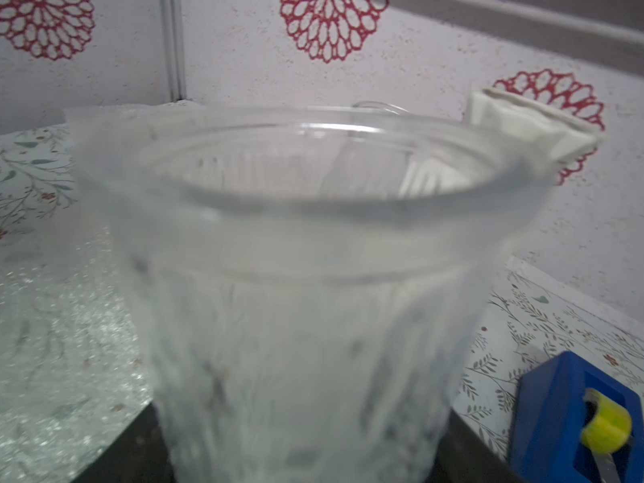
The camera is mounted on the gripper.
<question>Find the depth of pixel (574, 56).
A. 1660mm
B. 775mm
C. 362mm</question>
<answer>C</answer>
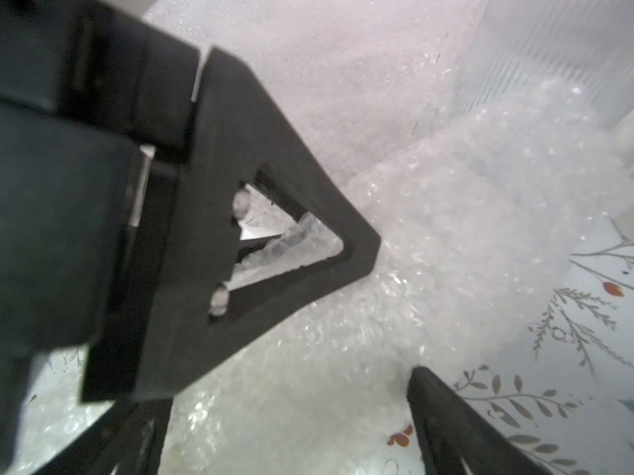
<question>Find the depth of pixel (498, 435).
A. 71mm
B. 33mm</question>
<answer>A</answer>
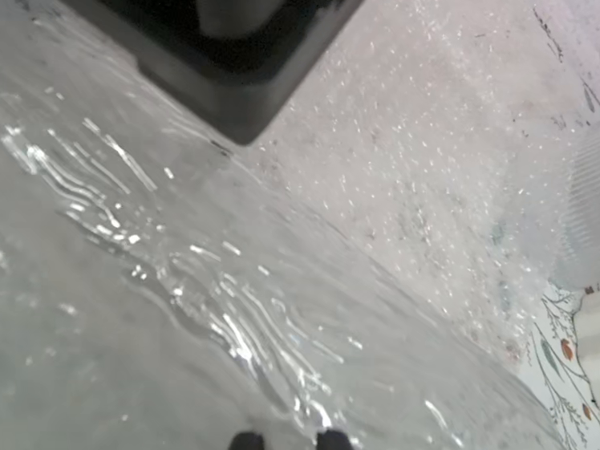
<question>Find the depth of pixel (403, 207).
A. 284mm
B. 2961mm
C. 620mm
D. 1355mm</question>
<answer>A</answer>
